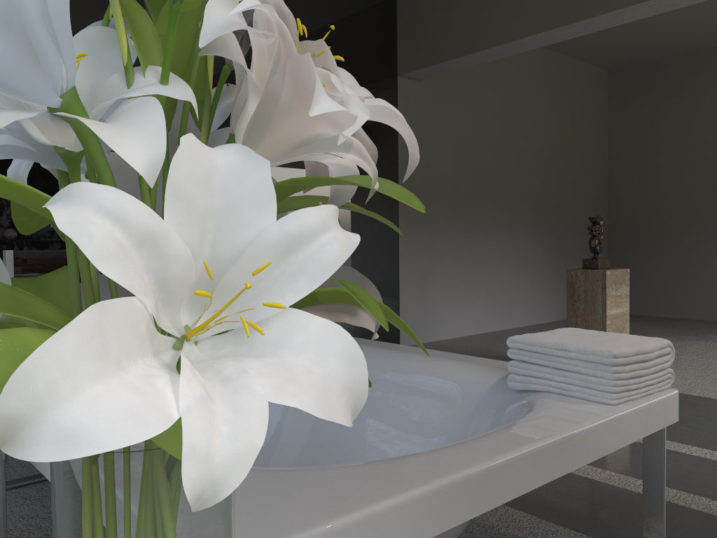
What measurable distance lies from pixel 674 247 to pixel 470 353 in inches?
141

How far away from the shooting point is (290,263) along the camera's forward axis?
0.38 metres

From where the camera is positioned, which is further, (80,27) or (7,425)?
(80,27)

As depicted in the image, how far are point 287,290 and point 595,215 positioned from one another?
25.4ft

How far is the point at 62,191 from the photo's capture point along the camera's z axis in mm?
327

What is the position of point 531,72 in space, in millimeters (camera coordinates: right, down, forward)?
(1840, -2020, 6593)

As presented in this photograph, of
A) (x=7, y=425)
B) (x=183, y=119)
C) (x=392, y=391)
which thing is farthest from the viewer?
(x=392, y=391)

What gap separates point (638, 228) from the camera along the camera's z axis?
7.44 m

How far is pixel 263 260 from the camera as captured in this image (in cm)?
38

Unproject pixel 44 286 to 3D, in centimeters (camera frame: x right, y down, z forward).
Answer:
(-28, 2, 56)

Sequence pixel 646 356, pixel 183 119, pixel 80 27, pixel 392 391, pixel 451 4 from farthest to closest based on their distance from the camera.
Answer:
pixel 451 4 → pixel 80 27 → pixel 392 391 → pixel 646 356 → pixel 183 119

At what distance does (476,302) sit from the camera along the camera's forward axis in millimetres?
6032

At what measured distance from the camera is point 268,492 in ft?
3.14

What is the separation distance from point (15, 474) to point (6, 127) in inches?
95.0

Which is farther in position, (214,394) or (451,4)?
(451,4)

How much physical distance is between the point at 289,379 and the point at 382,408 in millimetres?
1801

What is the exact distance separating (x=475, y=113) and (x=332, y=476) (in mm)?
5405

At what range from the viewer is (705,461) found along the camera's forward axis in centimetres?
249

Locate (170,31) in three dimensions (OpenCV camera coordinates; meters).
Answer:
(-0.12, -0.15, 0.41)

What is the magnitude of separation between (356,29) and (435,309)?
2.49m

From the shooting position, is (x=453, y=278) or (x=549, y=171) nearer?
(x=453, y=278)

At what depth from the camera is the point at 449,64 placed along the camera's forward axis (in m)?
4.95

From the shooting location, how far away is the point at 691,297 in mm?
7011
